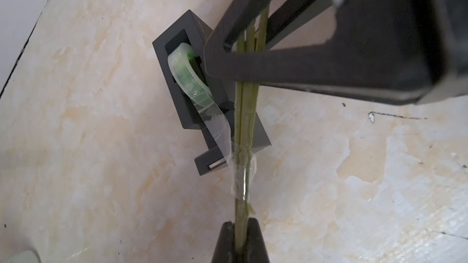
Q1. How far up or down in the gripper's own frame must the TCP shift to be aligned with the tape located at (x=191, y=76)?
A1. 4.9 cm up.

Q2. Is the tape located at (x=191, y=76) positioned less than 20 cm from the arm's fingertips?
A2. Yes.

